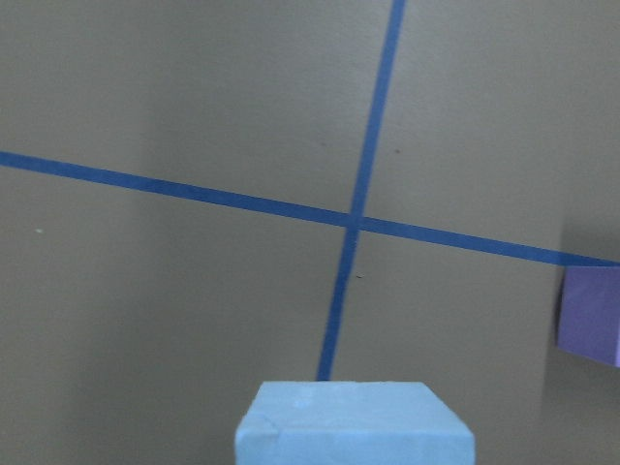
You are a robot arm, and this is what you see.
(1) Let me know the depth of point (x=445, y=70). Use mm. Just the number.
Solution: 332
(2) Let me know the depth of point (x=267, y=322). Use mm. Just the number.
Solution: 310
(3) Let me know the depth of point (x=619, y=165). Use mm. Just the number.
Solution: 333
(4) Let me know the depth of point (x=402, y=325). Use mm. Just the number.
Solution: 315
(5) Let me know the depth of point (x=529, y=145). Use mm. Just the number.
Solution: 330
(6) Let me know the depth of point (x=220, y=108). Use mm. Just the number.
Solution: 320
